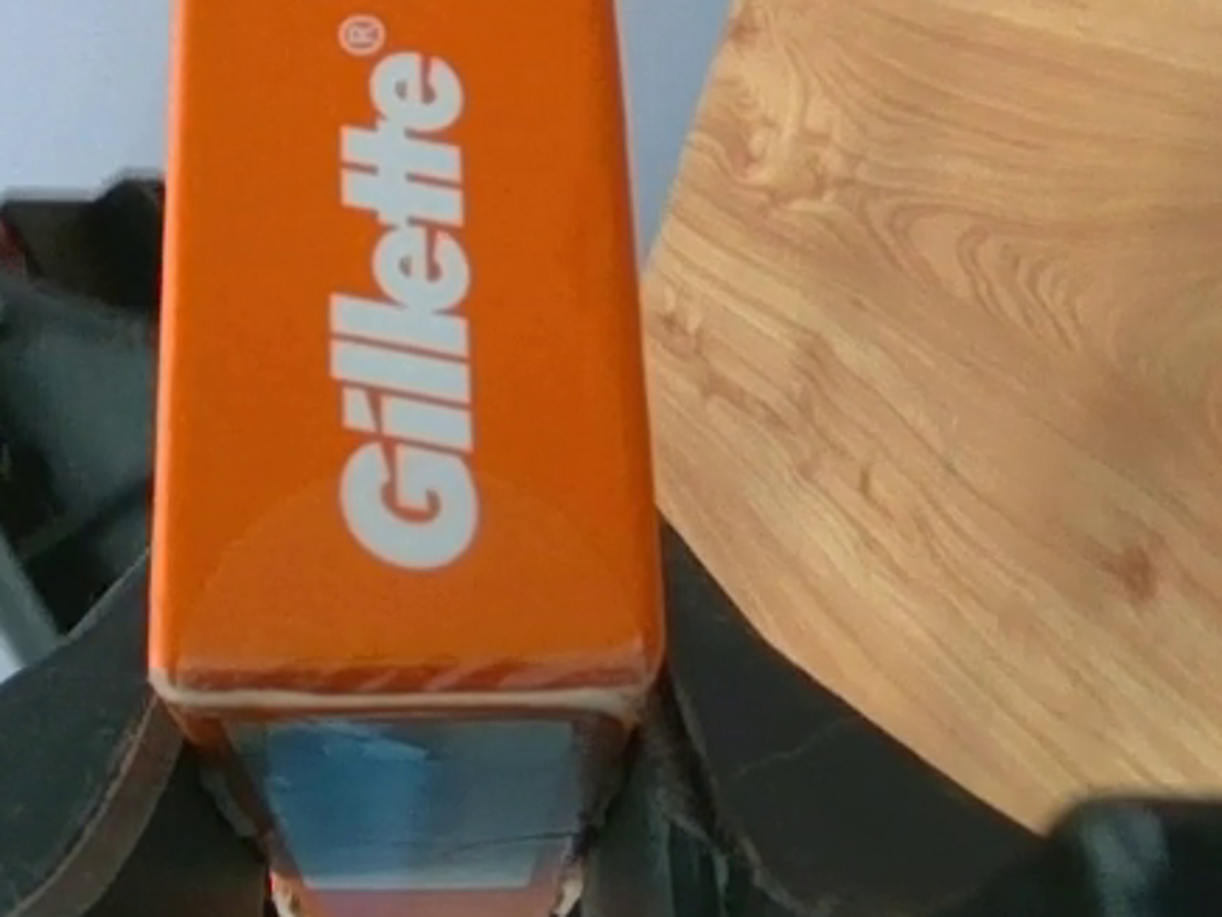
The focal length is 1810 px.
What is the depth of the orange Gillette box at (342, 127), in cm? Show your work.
True size ≈ 2.5 cm
Edges: (172, 127), (623, 127)
Apparent size = 623 − 172 = 451 px
Depth = focal length × true size ÷ apparent size = 1810 × 2.5 ÷ 451 = 10.0 cm
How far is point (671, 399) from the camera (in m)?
0.71
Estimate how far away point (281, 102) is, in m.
0.10
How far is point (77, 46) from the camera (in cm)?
75.6
